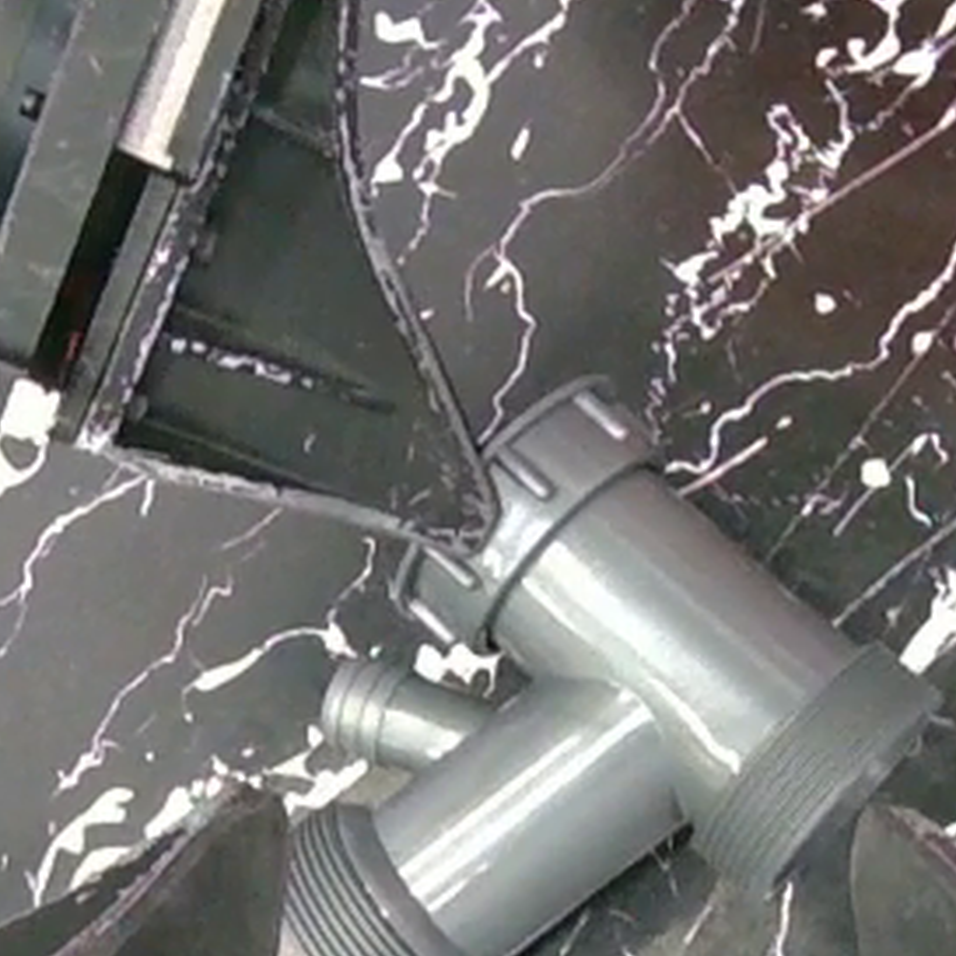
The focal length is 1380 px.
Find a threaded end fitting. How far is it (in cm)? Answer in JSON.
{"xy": [845, 744], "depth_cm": 26.0}
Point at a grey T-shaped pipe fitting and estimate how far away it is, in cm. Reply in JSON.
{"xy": [698, 695], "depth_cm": 27.1}
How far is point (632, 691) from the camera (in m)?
0.274
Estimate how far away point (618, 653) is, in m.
0.275
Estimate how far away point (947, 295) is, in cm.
33.7
